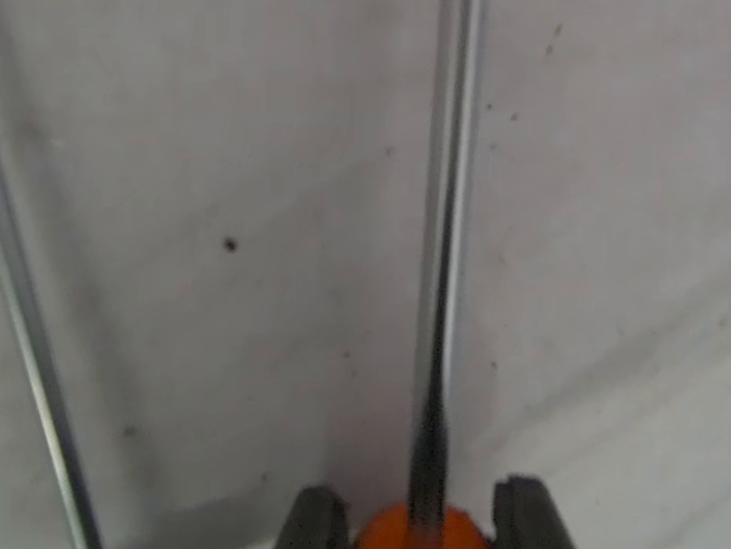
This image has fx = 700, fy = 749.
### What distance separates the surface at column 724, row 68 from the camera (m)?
0.096 metres

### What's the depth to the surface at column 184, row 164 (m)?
0.082 metres

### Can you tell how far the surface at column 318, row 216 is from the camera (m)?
0.089 metres

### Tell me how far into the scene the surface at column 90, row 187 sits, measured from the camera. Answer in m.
0.080 metres

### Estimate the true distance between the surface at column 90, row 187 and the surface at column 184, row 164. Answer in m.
0.010 metres

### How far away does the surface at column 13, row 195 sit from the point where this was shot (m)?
0.078 metres

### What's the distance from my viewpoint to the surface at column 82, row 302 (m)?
0.086 metres

